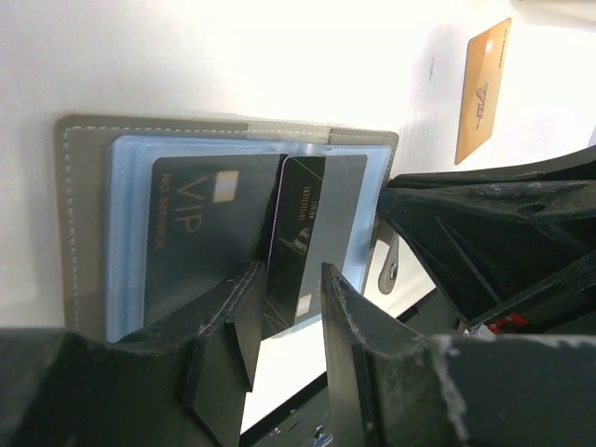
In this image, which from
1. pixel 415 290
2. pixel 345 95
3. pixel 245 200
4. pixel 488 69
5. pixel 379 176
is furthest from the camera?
pixel 415 290

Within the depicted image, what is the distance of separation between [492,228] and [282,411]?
0.168 m

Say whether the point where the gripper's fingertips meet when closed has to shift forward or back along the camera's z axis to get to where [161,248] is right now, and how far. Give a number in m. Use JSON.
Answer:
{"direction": "back", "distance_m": 0.034}

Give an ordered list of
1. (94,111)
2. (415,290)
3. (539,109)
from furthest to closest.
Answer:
(539,109), (415,290), (94,111)

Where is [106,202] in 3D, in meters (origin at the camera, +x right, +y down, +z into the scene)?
(-0.058, -0.007, 0.107)

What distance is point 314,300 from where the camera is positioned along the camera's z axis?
192 mm

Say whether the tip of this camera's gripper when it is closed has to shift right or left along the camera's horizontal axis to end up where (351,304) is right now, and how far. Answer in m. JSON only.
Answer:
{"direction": "right", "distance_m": 0.018}

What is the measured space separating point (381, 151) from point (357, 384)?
0.155m

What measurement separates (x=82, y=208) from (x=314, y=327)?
0.147 meters

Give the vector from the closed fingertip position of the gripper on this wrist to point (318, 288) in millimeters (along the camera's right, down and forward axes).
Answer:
(13, 15, 39)

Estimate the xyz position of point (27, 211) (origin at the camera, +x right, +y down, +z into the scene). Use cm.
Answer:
(-7.2, -0.4, 9.5)

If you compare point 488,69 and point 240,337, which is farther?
point 488,69

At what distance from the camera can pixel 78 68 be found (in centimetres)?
9.1

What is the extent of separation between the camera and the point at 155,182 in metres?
0.106

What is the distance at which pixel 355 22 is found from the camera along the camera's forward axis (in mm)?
147

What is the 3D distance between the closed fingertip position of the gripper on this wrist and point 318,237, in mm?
28

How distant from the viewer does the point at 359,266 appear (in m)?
0.218

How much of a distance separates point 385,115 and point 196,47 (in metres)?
0.106

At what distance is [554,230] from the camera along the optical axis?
138 millimetres

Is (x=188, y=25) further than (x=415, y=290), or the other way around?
(x=415, y=290)

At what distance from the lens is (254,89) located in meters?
0.128

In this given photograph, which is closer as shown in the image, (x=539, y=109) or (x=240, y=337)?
(x=240, y=337)

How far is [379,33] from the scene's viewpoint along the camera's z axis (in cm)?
15.9

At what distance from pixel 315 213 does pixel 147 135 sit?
0.260ft

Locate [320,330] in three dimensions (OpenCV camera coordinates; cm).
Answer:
(1.1, 6.3, 22.3)

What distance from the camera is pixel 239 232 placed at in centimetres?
13.8

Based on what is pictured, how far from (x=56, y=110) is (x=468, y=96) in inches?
9.18
